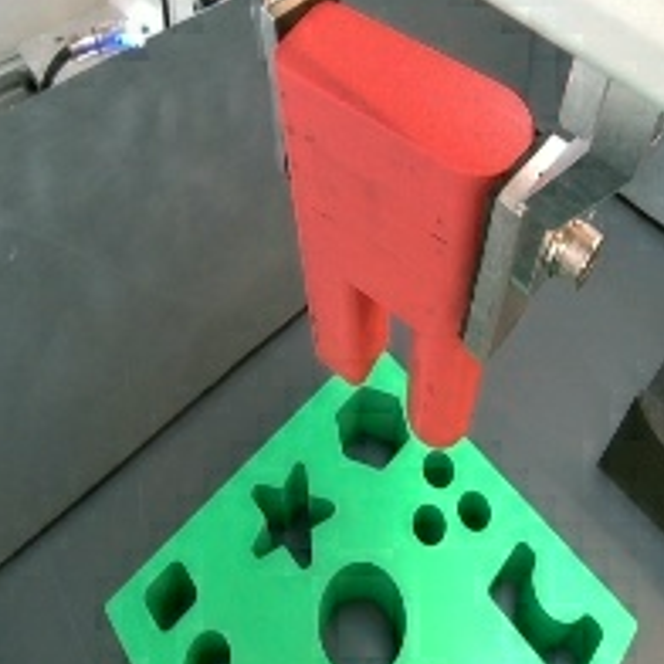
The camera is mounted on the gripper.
**Question:** How far is the green board @ column 238, row 628 from me, looking through this camera? Answer in centimetres. Use a full sentence.
**Answer:** The z-distance from the camera to the green board @ column 238, row 628 is 32.2cm.

**Question:** Depth estimate for the spot at column 89, row 154, please. Answer in centimetres. Use a full sentence.
**Answer:** The spot at column 89, row 154 lies at roughly 40.5cm from the camera.

**Question:** Which one's further back, the spot at column 221, row 130 or the spot at column 543, row 581? Use a full sentence.
**Answer:** Ranking the spot at column 221, row 130 and the spot at column 543, row 581 by depth, the farther comes out as the spot at column 221, row 130.

